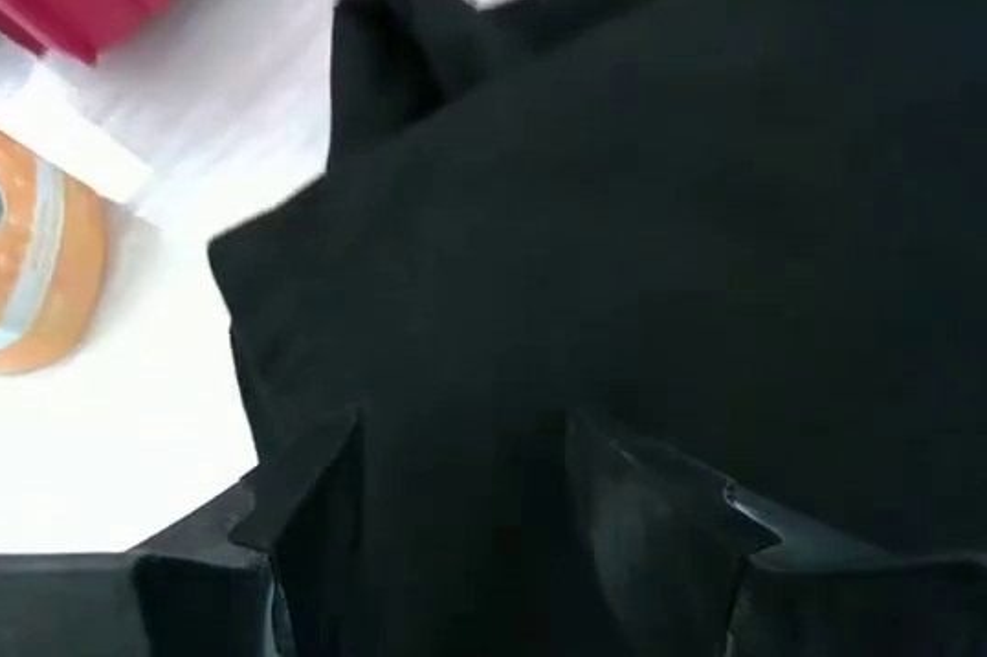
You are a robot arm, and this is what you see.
| end effector to the black garment at pixel x=637, y=226 axial | 4.3 cm |
| offset from gripper axis to the black garment at pixel x=637, y=226 | right 4.3 cm / up 3.1 cm |
